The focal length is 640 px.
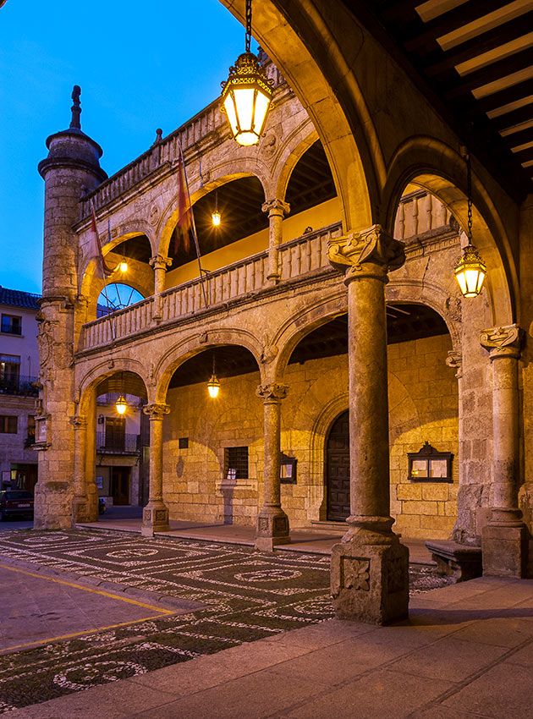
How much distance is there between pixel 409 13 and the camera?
15.4ft

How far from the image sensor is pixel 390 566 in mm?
4301

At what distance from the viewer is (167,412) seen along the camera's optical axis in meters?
14.4

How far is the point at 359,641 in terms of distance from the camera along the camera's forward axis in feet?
12.3

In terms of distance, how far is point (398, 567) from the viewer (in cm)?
438

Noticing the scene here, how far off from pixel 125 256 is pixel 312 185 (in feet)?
24.6

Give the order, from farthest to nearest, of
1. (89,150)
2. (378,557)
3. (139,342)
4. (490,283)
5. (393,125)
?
1. (89,150)
2. (139,342)
3. (490,283)
4. (393,125)
5. (378,557)

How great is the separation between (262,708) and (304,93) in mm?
3908

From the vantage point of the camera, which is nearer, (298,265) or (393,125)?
(393,125)

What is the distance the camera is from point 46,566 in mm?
9391

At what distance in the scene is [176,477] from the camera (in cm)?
1853

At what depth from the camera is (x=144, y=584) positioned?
25.1 feet

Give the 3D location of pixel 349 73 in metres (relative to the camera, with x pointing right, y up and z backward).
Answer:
(0.59, 2.04, -4.55)

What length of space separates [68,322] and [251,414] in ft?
19.2

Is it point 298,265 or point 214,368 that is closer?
point 298,265

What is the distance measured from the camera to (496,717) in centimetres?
263

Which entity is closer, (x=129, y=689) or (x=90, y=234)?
(x=129, y=689)

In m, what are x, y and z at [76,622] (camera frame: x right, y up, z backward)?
(-1.74, -2.41, -5.85)

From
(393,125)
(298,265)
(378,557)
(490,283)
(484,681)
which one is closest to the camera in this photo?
(484,681)

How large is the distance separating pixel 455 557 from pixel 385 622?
2815mm

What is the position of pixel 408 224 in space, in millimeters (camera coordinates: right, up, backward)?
(2118, 2017, -9562)

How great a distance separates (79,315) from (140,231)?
11.7 ft

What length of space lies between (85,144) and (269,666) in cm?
1782
